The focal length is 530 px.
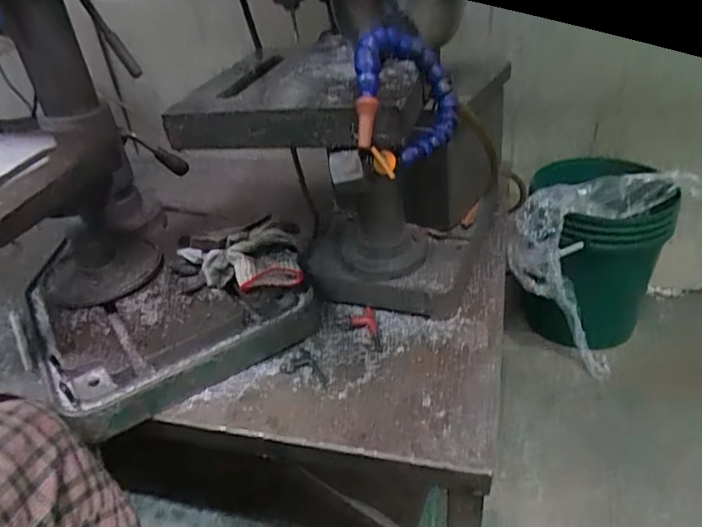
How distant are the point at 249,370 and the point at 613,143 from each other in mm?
1156

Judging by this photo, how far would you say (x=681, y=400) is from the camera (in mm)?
1101

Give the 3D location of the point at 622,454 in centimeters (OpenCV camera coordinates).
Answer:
(52.8, 37.1, 102.6)

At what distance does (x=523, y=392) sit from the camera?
1146 mm

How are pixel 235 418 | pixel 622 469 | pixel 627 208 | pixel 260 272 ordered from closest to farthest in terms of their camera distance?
pixel 235 418
pixel 260 272
pixel 622 469
pixel 627 208

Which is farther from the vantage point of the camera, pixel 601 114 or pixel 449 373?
pixel 601 114

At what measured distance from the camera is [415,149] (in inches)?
14.99

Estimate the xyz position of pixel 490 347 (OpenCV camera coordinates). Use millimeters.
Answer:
(174, 104, 656)

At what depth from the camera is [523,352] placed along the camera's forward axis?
124.9cm

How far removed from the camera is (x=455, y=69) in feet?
2.40

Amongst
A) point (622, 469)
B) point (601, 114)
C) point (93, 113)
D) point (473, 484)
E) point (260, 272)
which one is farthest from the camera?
point (601, 114)

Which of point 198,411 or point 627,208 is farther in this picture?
point 627,208

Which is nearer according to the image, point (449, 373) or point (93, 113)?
point (449, 373)

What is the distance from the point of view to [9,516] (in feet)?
1.36

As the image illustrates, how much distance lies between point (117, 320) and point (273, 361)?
225mm

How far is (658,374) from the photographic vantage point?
1161 millimetres

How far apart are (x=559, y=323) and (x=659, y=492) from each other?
57.6 cm

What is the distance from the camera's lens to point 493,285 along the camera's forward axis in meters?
0.74

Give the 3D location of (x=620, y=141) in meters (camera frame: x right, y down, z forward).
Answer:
(0.690, -0.312, 1.348)

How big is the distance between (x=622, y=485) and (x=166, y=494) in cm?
87.2

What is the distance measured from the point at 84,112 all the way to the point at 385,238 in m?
0.48

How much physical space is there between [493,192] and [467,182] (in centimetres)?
5.7

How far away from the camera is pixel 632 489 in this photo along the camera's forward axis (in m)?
0.97
